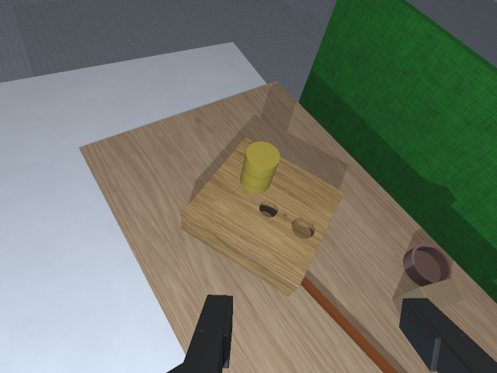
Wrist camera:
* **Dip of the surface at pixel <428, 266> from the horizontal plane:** 0°
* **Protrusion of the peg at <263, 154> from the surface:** 6.4 centimeters
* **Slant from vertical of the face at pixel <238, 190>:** 90°
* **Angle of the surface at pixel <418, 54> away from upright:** 0°
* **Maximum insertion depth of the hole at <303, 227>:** 1.5 centimeters
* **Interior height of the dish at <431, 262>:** 1.9 centimeters
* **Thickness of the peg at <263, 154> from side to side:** 4.8 centimeters
